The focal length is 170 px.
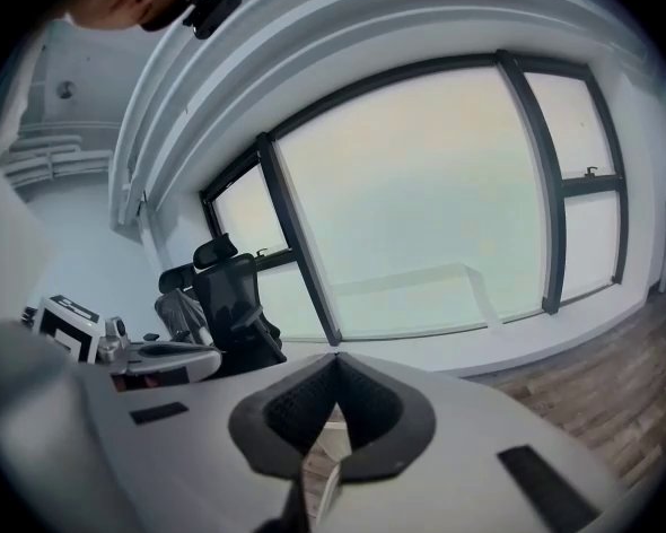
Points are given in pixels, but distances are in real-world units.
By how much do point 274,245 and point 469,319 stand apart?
5.104 ft

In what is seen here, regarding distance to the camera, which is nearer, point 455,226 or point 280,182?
point 455,226

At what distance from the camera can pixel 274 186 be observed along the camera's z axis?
1094mm

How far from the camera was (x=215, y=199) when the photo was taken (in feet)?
4.67

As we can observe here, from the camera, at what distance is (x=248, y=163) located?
1.14 meters

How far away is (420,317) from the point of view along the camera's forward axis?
1098 millimetres

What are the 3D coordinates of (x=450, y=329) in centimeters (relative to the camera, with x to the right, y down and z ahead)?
(83.0, 43.9, 101.2)

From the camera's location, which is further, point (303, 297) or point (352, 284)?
point (303, 297)

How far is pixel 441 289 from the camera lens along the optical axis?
38.81 inches

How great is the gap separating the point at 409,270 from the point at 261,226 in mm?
1173

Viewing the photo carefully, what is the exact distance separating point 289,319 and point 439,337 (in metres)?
1.28

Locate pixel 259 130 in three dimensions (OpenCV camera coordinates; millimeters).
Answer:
(-516, -952, 950)

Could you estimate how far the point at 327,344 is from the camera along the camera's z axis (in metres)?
1.38

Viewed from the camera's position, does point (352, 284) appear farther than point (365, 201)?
Yes

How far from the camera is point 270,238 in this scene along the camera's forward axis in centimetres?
132.8

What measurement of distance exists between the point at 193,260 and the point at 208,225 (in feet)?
2.15

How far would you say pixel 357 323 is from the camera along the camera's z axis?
1.31 meters

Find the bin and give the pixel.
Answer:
(325, 444)
